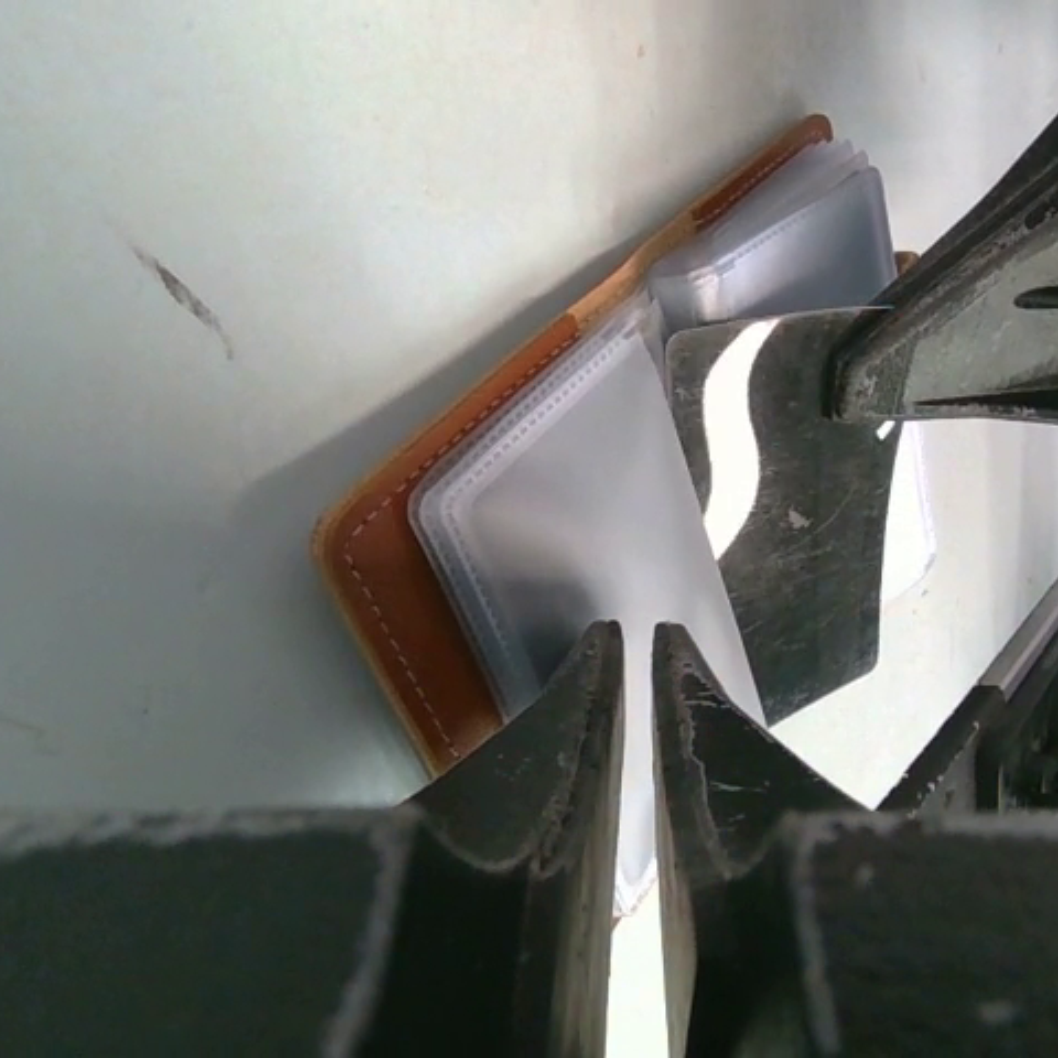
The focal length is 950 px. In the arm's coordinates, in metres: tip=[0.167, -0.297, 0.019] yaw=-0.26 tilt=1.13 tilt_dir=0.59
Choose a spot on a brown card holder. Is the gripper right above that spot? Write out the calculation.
Brown card holder: pixel (369, 556)
Going straight down, the gripper lands at: (557, 631)
Offset right in the picture ≈ -0.042 m
Offset up in the picture ≈ 0.019 m
Picture right, in the arm's axes = (cos(yaw), sin(yaw)) = (cos(-0.26), sin(-0.26)) = (0.966, -0.257)
Picture up, in the arm's axes = (-sin(yaw), cos(yaw)) = (0.257, 0.966)
Move = offset right × picture right + offset up × picture up = -0.042 × (0.966, -0.257) + 0.019 × (0.257, 0.966) = (-0.036, 0.029) m
Target = tip + move = (0.167, -0.297) + (-0.036, 0.029) = (0.131, -0.268) m
Length of the move = √((-0.036)² + 0.029²) = 0.046 m
Lined up (within 0.02 m)? 0.046 ≥ 0.02, so no
